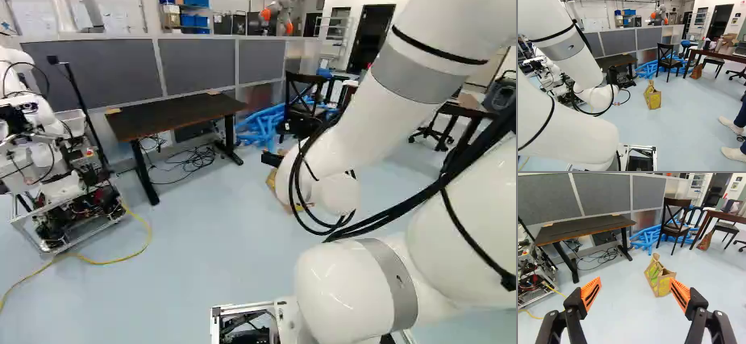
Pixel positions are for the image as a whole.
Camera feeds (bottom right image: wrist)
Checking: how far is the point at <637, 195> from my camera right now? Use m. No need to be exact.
1.58 m
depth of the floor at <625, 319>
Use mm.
867 mm
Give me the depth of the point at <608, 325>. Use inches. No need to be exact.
32 in
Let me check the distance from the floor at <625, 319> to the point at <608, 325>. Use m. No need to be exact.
0.17 m
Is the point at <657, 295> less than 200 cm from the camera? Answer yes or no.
yes
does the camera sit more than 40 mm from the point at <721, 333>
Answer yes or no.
yes
